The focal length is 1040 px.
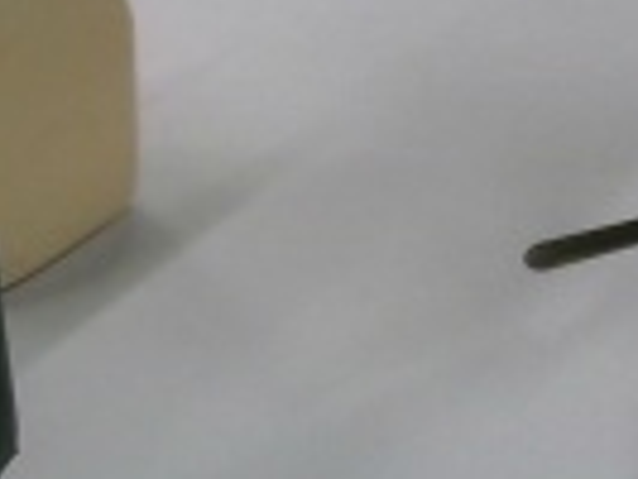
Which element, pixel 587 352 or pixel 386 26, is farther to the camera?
pixel 386 26

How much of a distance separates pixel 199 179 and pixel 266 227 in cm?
3.7

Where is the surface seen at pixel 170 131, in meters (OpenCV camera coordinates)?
(-0.056, -0.042, 0.404)

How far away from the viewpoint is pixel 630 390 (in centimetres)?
30.9

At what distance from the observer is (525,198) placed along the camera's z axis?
38.3cm

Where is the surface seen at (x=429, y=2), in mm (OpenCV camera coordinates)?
(56, -119, 511)

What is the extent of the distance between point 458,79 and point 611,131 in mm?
72

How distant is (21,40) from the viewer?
280mm

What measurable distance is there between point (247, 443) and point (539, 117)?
211mm

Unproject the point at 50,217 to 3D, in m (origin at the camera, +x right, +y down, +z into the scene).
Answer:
(-0.081, -0.007, 0.322)

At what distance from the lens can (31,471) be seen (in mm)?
275

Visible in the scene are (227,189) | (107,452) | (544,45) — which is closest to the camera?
(107,452)

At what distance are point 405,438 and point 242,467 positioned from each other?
4.6cm

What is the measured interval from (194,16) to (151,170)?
0.126m

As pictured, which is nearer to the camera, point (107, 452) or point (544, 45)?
point (107, 452)

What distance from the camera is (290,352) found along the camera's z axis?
31.4cm

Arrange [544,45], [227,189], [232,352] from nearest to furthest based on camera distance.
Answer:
[232,352] < [227,189] < [544,45]

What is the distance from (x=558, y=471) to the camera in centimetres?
28.3

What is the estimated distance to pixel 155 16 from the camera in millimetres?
481

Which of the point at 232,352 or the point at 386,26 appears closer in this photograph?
the point at 232,352

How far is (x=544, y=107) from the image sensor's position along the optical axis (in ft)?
1.432

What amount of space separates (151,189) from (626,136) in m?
0.194

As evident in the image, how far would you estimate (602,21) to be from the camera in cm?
50.7
